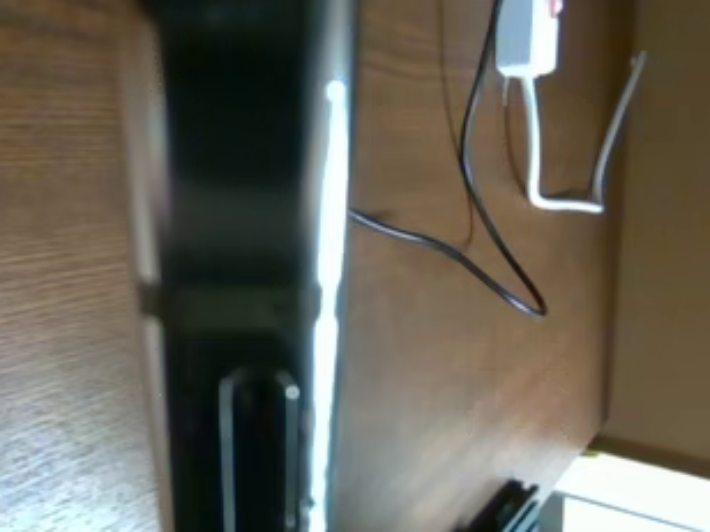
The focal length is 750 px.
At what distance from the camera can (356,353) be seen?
1.267ft

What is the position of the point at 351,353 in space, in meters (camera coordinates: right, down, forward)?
(-0.003, 0.045, 0.384)

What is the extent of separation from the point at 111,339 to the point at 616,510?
7.100 ft

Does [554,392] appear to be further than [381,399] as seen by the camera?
Yes

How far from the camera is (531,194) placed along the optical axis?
59.4 cm

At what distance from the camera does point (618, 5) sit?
803 millimetres

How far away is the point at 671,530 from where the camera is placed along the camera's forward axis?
2072 millimetres

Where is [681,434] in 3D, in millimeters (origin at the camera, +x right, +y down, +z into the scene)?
(374, 195, 896)

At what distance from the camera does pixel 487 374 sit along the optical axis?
56.2 centimetres

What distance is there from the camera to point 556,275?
69.2cm

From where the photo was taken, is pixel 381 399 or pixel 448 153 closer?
pixel 381 399

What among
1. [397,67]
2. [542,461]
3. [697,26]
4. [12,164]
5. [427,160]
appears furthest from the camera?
[697,26]

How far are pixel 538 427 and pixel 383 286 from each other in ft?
1.128

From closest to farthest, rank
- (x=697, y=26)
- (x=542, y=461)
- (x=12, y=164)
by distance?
(x=12, y=164)
(x=542, y=461)
(x=697, y=26)

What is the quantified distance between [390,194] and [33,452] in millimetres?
240

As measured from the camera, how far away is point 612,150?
32.51 inches

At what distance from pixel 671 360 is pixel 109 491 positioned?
781 mm

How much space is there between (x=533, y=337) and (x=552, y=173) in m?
0.138

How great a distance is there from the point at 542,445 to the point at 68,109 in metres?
0.591

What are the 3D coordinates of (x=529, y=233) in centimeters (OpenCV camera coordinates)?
(13.5, -2.5, 61.1)

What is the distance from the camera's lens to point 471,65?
48.8cm

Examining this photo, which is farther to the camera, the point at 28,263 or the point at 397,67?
the point at 397,67

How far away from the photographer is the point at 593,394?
86.4cm
